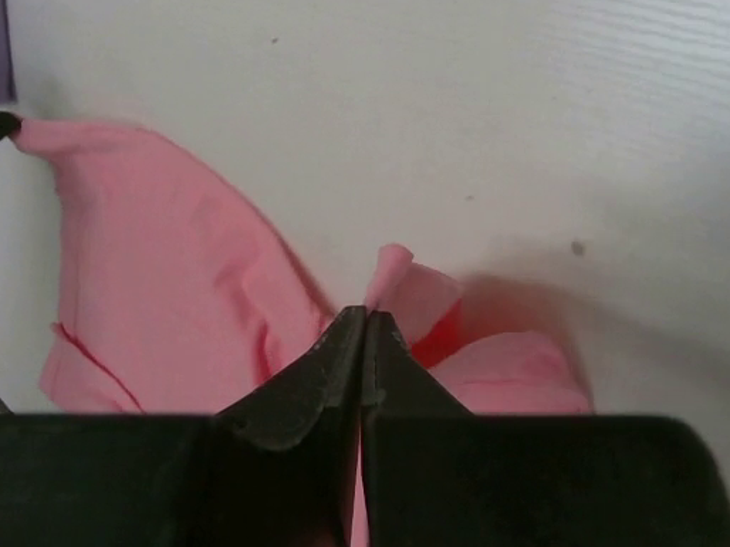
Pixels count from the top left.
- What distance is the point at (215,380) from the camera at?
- About 43.9 centimeters
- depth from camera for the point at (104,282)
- About 52.4 centimeters
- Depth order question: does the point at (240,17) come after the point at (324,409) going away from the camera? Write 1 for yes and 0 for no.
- 1
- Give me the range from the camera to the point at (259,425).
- About 7.4 centimeters
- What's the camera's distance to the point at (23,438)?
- About 3.5 centimeters
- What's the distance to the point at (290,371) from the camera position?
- About 10.1 centimeters
